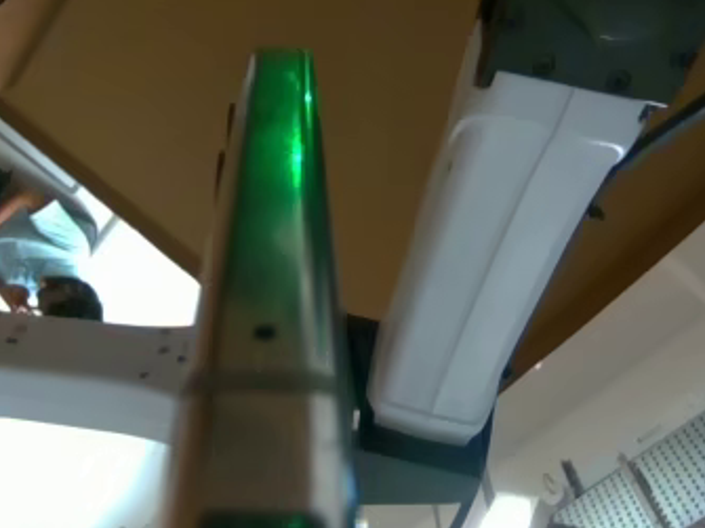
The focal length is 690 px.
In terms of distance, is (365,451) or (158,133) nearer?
(365,451)

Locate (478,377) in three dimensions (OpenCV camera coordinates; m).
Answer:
(0.055, 0.051, 0.309)

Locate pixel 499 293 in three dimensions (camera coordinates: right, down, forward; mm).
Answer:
(58, 12, 283)

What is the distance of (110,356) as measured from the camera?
368 mm

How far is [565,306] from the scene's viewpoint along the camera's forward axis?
937 mm

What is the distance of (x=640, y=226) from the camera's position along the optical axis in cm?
89.2

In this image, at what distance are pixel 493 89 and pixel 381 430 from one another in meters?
0.174

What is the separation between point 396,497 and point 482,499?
8.710 feet

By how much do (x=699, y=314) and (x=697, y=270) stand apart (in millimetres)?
427

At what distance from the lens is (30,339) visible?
0.379m

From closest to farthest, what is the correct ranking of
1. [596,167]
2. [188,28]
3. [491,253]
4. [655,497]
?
[596,167] < [491,253] < [188,28] < [655,497]

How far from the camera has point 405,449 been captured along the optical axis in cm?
32.8

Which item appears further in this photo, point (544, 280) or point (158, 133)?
point (158, 133)

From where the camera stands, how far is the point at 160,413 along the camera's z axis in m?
0.364

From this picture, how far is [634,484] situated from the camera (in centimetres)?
229.0

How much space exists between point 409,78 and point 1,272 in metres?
1.742

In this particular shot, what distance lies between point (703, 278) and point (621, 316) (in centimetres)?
42.4

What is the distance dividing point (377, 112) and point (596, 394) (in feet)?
7.309

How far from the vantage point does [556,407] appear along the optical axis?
9.206 feet

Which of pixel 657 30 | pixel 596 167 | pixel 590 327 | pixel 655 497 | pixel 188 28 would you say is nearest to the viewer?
pixel 657 30

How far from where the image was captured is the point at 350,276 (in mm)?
930

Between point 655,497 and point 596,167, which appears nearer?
point 596,167

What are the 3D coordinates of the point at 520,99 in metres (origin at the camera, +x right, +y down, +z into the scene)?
(0.053, -0.053, 0.230)
